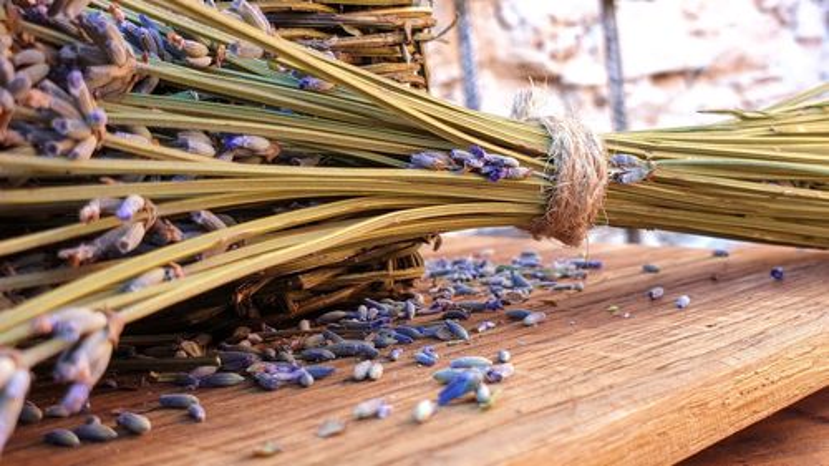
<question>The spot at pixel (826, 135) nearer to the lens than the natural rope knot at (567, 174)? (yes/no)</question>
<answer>No.</answer>
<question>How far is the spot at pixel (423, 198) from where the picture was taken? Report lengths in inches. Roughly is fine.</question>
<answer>~13 in.</answer>
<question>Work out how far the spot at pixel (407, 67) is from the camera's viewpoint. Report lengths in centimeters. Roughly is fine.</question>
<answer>~38 cm.</answer>
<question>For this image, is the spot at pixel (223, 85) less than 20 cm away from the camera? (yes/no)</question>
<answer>No.</answer>
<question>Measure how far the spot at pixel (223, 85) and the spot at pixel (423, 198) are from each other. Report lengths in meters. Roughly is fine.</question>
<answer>~0.05 m.</answer>
